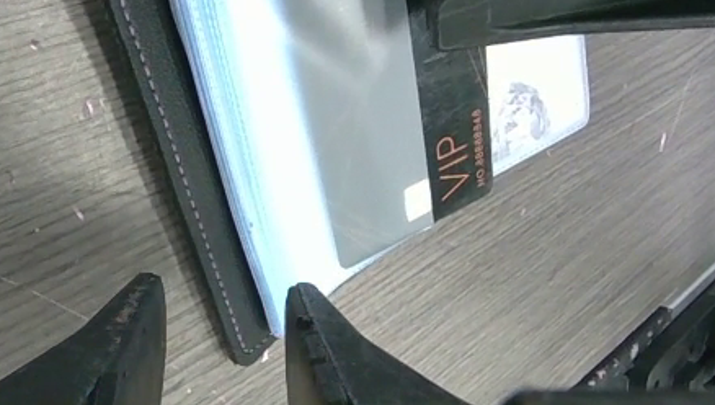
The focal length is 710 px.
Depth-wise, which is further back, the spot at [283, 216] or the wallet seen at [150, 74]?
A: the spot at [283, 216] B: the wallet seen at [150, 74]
A
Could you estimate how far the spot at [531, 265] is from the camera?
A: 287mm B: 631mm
A
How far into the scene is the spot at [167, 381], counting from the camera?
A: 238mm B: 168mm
B
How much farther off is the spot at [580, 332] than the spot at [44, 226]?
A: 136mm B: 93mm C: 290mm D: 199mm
D
